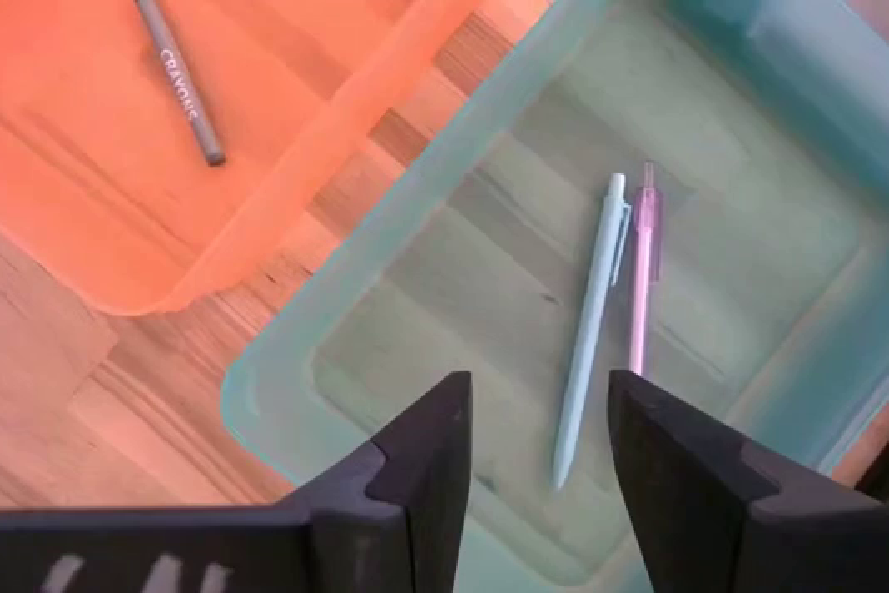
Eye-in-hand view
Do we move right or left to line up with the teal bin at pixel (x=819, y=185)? Right, that's it.
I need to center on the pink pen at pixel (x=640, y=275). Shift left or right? I'd say right.
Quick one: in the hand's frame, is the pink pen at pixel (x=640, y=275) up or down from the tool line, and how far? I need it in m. It's 0.021 m down in the gripper's frame.
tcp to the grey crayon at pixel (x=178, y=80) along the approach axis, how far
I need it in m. Approximately 0.154 m.
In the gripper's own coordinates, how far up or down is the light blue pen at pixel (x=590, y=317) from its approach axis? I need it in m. Go 0.040 m down.
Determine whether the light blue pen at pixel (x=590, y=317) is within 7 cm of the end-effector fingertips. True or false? false
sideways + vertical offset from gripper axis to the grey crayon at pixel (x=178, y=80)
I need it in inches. Move 5.9 in left and 2.5 in up.
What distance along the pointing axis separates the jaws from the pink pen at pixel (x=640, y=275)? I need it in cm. Still 14.4 cm.
